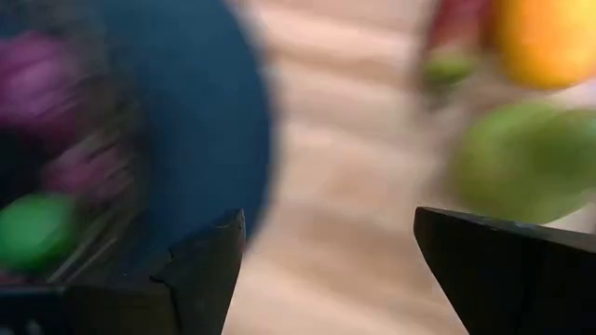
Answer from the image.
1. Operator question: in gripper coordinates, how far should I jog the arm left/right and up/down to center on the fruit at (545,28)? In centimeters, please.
Move the gripper 12.7 centimeters right and 7.1 centimeters up.
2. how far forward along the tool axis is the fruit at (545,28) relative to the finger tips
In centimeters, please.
The fruit at (545,28) is 9.2 centimeters ahead.
